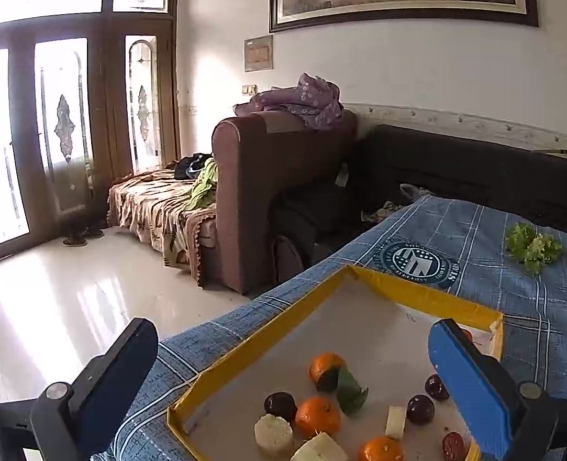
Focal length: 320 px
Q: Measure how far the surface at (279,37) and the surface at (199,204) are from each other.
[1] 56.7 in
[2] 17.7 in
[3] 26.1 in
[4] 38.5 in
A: 1
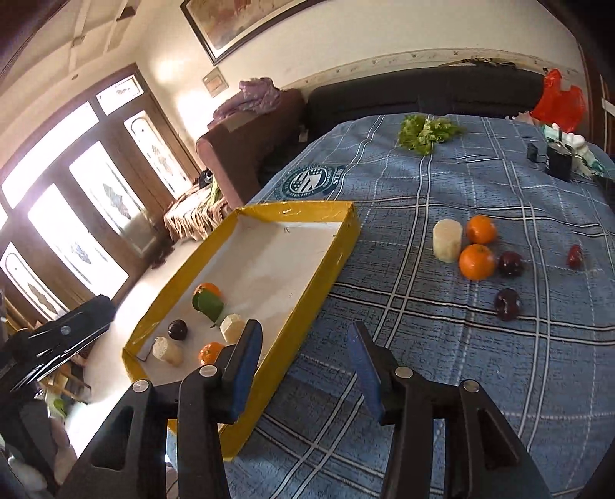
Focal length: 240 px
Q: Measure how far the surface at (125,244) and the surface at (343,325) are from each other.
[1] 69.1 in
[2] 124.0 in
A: 2
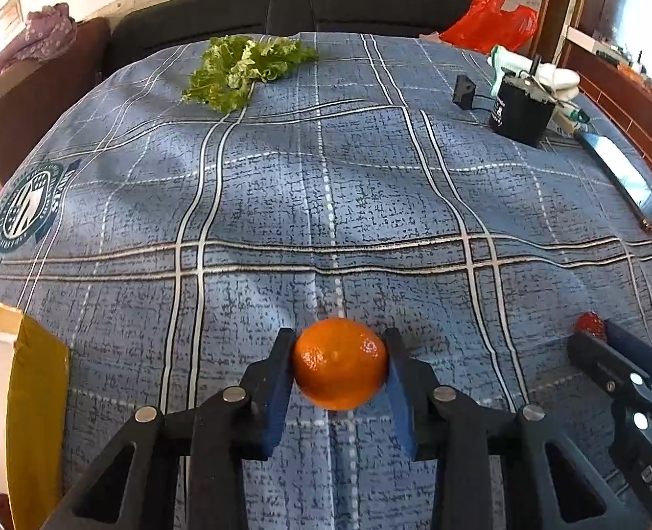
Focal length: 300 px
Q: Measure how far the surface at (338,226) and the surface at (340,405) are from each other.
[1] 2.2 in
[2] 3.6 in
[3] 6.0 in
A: 2
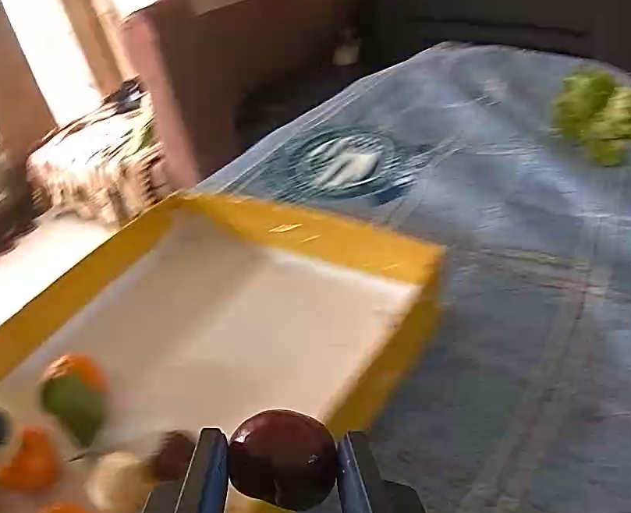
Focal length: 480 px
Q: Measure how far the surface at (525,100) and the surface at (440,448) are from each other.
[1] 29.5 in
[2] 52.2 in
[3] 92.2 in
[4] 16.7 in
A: 4
